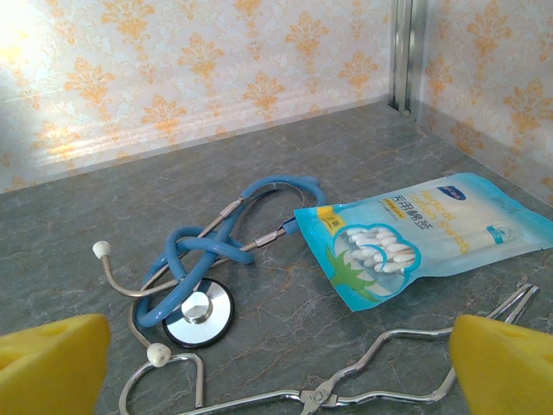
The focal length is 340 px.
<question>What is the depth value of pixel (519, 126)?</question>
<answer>34.7 cm.</answer>
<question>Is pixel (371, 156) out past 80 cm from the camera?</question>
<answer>No.</answer>
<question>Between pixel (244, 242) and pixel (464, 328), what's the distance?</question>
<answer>20.6 cm.</answer>
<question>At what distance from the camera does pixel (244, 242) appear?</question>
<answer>27.9 cm.</answer>
